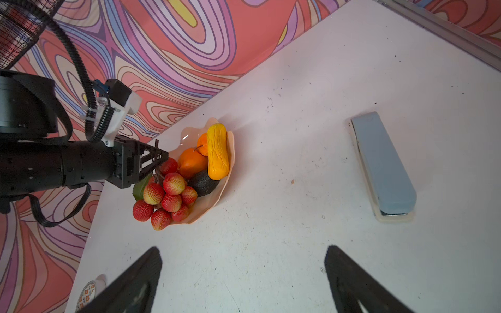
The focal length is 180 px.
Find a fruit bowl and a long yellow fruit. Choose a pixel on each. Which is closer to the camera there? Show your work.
Fruit bowl: at (194, 133), depth ≈ 48.2 cm
Long yellow fruit: at (216, 132), depth ≈ 39.3 cm
Depths: 39.3 < 48.2
Closer to the camera: long yellow fruit
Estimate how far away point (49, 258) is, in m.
0.609
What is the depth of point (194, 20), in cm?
47.9
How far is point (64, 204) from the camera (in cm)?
69.7
